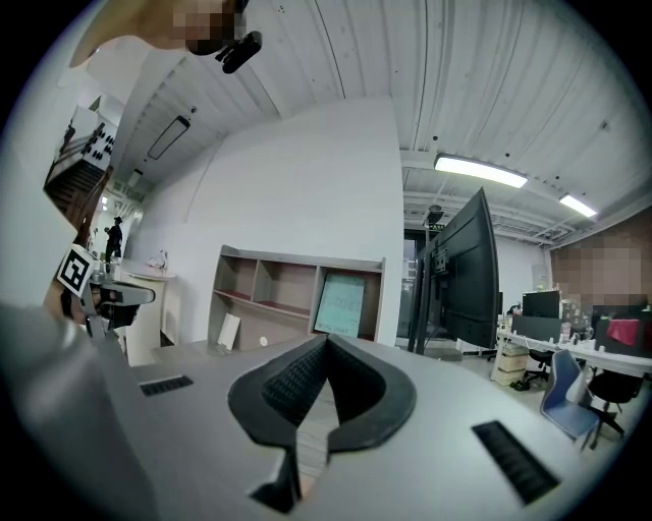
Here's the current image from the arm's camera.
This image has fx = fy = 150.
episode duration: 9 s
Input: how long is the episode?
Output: The episode is 9 s long.
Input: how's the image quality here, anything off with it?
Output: It's bright enough but soft, with strong fisheye distortion, dark corners and a few pixelated patches.
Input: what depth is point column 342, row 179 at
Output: 0.826 m
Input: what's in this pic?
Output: A fisheye wrist-camera view of an office with a gray desk surface, a shelf unit against a white wall, a large black screen and some desks and chairs on the right.
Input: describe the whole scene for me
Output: This is a wide fisheye view of an indoor workspace with white walls and a ribbed white ceiling with lights. A black gripper-like part sits over a gray surface in front, with a shelf unit holding a teal panel behind it. To the right are a big black screen, white desks and office chairs, and a black and white square marker is on the left.
